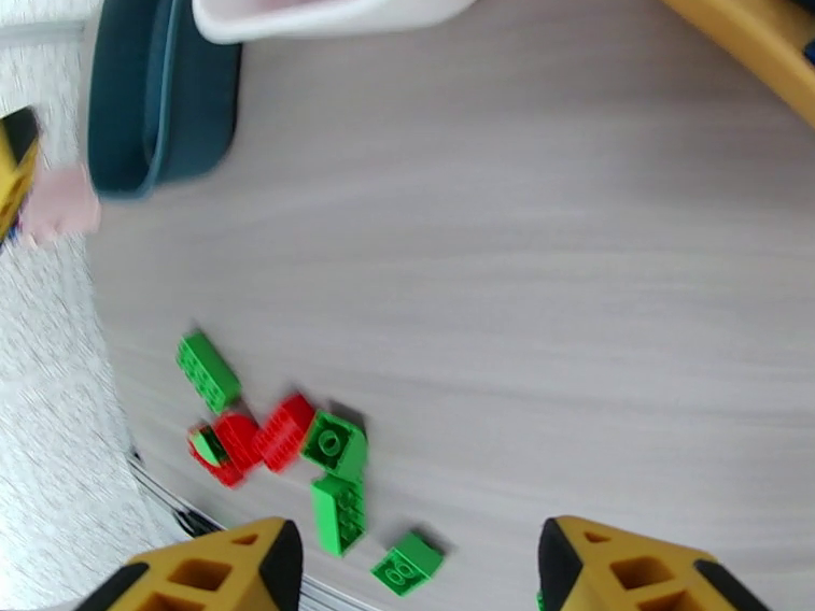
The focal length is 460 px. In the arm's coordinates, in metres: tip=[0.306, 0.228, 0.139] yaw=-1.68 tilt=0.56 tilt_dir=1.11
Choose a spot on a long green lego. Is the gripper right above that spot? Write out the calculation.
Long green lego: pixel (210, 375)
Spot straight below the gripper: (579, 355)
Offset right in the picture ≈ -0.262 m
Offset up in the picture ≈ -0.062 m
Picture right, in the arm's axes = (cos(yaw), sin(yaw)) = (cos(-1.68), sin(-1.68)) = (-0.109, -0.994)
Picture up, in the arm's axes = (-sin(yaw), cos(yaw)) = (0.994, -0.109)
Move = offset right × picture right + offset up × picture up = -0.262 × (-0.109, -0.994) + (-0.062) × (0.994, -0.109) = (-0.033, 0.267) m
Target = tip + move = (0.306, 0.228) + (-0.033, 0.267) = (0.273, 0.495) m
Length of the move = √((-0.033)² + 0.267²) = 0.269 m
Lined up (within 0.02 m)? 0.269 ≥ 0.02, so no
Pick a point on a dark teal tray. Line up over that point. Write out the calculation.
Dark teal tray: pixel (174, 102)
Spot straight below the gripper: (579, 355)
Offset right in the picture ≈ -0.202 m
Offset up in the picture ≈ 0.131 m
Picture right, in the arm's axes = (cos(yaw), sin(yaw)) = (cos(-1.68), sin(-1.68)) = (-0.109, -0.994)
Picture up, in the arm's axes = (-sin(yaw), cos(yaw)) = (0.994, -0.109)
Move = offset right × picture right + offset up × picture up = -0.202 × (-0.109, -0.994) + 0.131 × (0.994, -0.109) = (0.152, 0.187) m
Target = tip + move = (0.306, 0.228) + (0.152, 0.187) = (0.458, 0.415) m
Length of the move = √(0.152² + 0.187²) = 0.241 m
Lined up before the move (within 0.02 m)? 0.241 ≥ 0.02, so no
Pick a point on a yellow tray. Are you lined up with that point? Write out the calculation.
Yellow tray: pixel (752, 20)
Spot straight below the gripper: (579, 355)
Offset right in the picture ≈ 0.062 m
Offset up in the picture ≈ 0.124 m
Picture right, in the arm's axes = (cos(yaw), sin(yaw)) = (cos(-1.68), sin(-1.68)) = (-0.109, -0.994)
Picture up, in the arm's axes = (-sin(yaw), cos(yaw)) = (0.994, -0.109)
Move = offset right × picture right + offset up × picture up = 0.062 × (-0.109, -0.994) + 0.124 × (0.994, -0.109) = (0.116, -0.075) m
Target = tip + move = (0.306, 0.228) + (0.116, -0.075) = (0.422, 0.153) m
Length of the move = √(0.116² + (-0.075)²) = 0.138 m
Lined up (within 0.02 m)? 0.138 ≥ 0.02, so no
